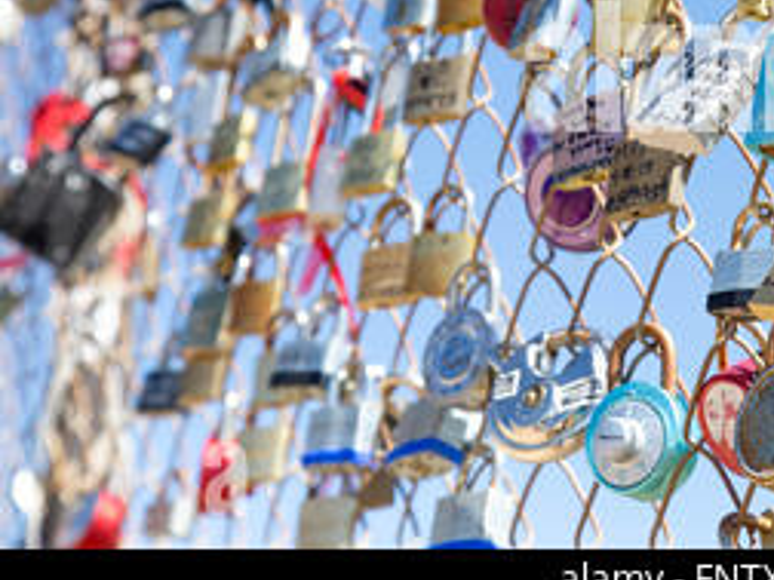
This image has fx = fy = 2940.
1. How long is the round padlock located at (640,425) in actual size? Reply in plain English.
The longest side of the round padlock located at (640,425) is approximately 6.4 cm.
